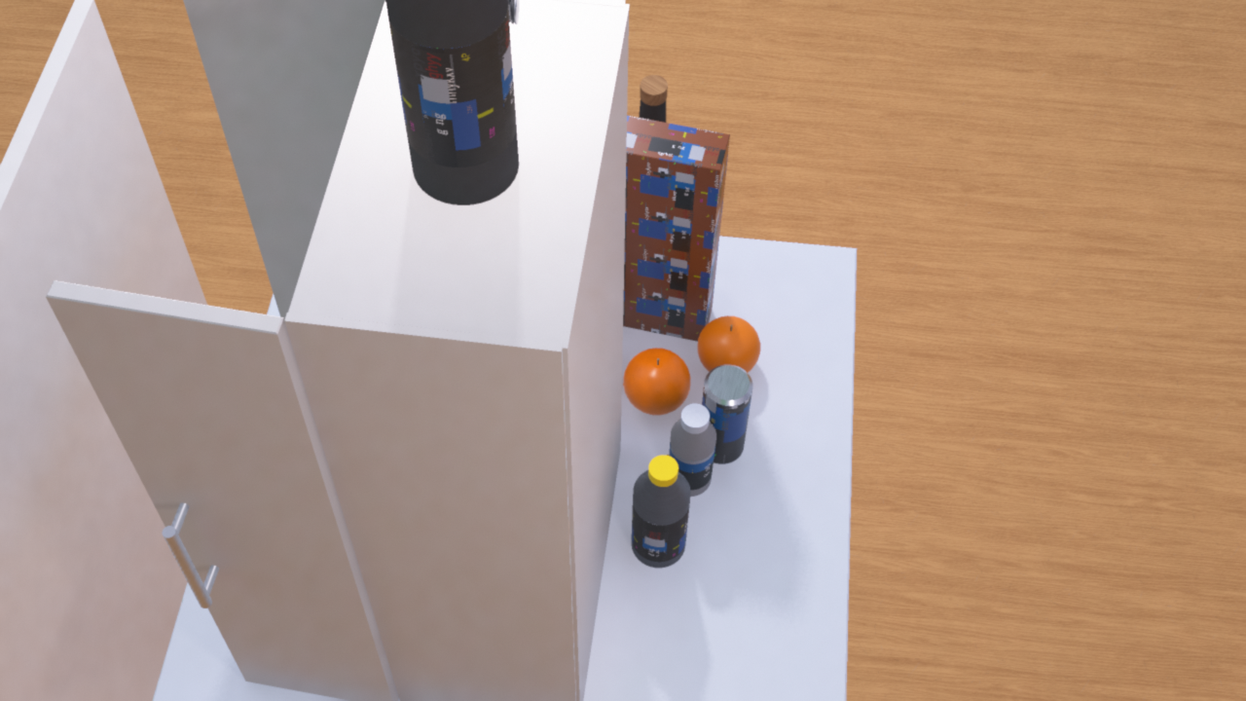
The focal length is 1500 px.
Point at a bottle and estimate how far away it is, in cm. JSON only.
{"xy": [660, 513], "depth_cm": 153.6}
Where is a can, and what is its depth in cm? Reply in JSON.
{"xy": [728, 409], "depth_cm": 160.7}
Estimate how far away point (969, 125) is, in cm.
290.4
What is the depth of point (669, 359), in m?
1.706
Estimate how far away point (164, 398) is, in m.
1.082
